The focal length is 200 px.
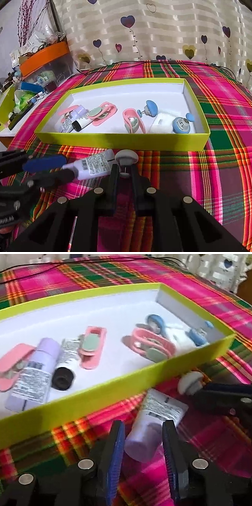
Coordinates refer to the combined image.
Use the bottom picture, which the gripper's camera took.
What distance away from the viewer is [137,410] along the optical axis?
16.9 cm

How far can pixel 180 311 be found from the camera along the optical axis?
281mm

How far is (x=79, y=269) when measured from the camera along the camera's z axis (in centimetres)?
41.8

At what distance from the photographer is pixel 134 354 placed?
21.3 centimetres

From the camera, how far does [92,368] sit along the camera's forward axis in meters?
0.190

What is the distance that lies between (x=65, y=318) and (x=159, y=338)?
5.05 inches

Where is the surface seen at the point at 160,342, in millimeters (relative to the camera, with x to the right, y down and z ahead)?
(37, -40, 211)

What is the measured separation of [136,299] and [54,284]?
17.2cm

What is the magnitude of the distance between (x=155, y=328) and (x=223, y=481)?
0.630 feet

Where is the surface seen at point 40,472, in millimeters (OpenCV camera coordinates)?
(-62, 65, 123)

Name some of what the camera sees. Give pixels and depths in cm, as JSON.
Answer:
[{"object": "lavender tube", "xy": [153, 427], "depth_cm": 13.8}, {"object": "yellow-green box", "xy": [95, 398], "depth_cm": 14.5}, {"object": "grey knob", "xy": [189, 382], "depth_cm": 17.1}]

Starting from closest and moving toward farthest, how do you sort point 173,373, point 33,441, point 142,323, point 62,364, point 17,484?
point 17,484
point 33,441
point 62,364
point 173,373
point 142,323

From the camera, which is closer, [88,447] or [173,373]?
[88,447]

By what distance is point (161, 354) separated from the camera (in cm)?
19.8

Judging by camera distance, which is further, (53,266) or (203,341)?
(53,266)

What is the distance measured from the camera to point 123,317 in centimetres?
26.4

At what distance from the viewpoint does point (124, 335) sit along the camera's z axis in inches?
9.19

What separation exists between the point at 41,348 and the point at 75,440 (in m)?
0.084
